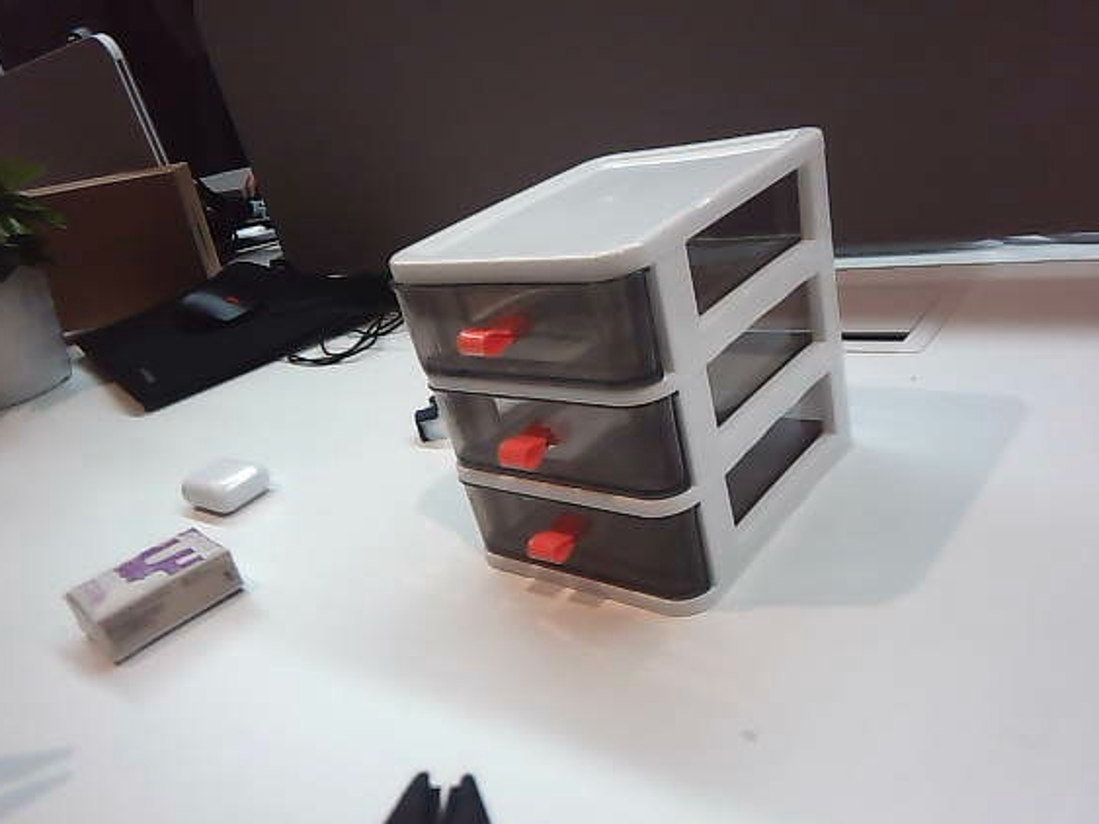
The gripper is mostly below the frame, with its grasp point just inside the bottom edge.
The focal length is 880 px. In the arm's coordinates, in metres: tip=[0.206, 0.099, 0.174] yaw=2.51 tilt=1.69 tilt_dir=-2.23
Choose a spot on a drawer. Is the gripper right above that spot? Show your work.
Drawer: pixel (643, 555)
Where the gripper would land: below the image
Error right in the image ≈ 0.027 m
Error up in the image ≈ 0.255 m
Image right, in the arm's axes = (cos(yaw), sin(yaw)) = (cos(2.51), sin(2.51)) = (-0.807, 0.590)
Image up, in the arm's axes = (-sin(yaw), cos(yaw)) = (-0.590, -0.807)
Move = error right × image right + error up × image up = 0.027 × (-0.807, 0.590) + 0.255 × (-0.590, -0.807) = (-0.172, -0.190) m
Goal = tip + move = (0.206, 0.099) + (-0.172, -0.190) = (0.034, -0.091) m
Length of the move = √((-0.172)² + (-0.190)²) = 0.256 m
Lined up (within 0.02 m)? 0.256 ≥ 0.02, so no
